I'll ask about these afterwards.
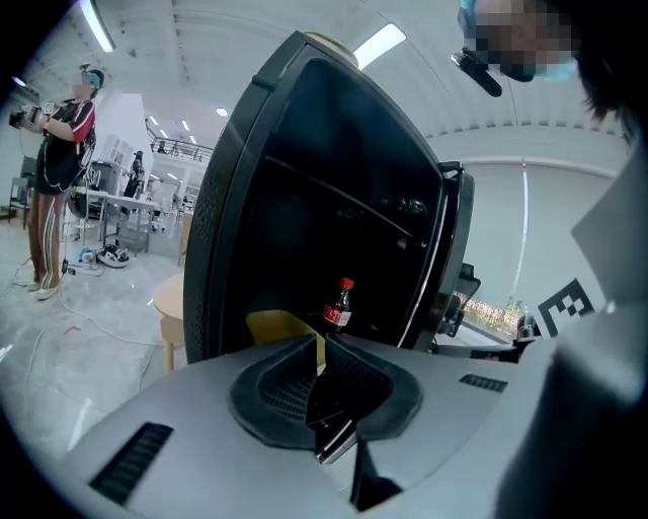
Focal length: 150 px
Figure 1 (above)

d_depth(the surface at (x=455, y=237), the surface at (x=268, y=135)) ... 13.5 cm.
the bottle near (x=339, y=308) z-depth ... 30.7 cm.
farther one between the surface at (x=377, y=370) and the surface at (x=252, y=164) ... The surface at (x=252, y=164).
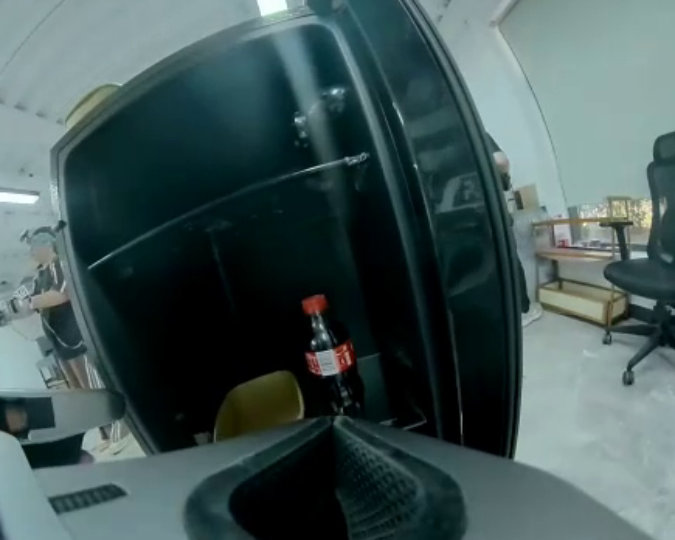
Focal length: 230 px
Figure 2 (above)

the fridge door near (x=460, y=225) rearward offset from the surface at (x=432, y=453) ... 8.8 cm.
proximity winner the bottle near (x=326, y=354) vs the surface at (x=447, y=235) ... The surface at (x=447, y=235).
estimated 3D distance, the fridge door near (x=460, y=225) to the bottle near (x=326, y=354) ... 19.5 cm.
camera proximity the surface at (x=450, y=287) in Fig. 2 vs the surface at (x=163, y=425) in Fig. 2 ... The surface at (x=450, y=287) in Fig. 2.
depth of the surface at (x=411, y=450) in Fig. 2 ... 6.4 cm.
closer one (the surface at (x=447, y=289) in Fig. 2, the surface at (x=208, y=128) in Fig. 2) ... The surface at (x=447, y=289) in Fig. 2.
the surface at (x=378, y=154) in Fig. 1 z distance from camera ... 18.2 cm.
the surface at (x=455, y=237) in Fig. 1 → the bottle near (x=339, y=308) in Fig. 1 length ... 25.9 cm.
